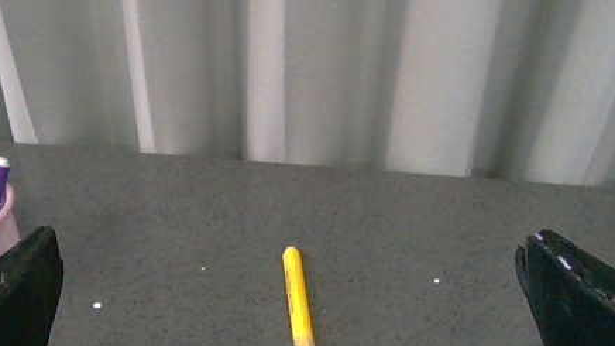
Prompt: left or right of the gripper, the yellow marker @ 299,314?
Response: Right.

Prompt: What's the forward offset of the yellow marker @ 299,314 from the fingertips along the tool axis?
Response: Approximately 0.229 meters.

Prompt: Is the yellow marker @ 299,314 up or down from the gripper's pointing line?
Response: Down.

